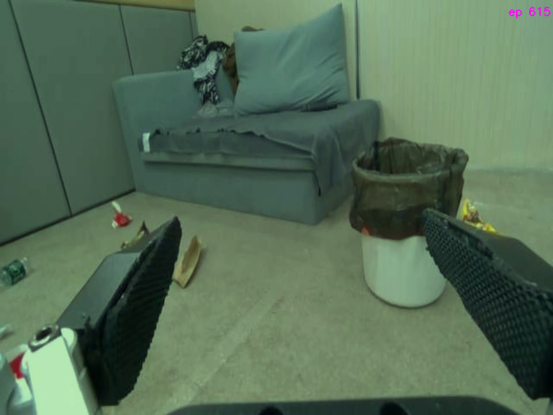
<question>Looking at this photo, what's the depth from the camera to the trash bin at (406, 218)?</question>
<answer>~0.6 meters.</answer>
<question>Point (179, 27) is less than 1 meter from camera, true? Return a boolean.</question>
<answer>False</answer>
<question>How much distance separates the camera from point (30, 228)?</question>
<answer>~1.5 meters.</answer>
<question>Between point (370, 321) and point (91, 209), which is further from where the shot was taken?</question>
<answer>Point (91, 209).</answer>
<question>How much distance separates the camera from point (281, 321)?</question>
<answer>~0.7 meters.</answer>
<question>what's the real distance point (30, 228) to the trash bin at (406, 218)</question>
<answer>~1.8 meters.</answer>
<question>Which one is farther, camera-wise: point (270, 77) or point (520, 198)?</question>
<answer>Point (270, 77).</answer>
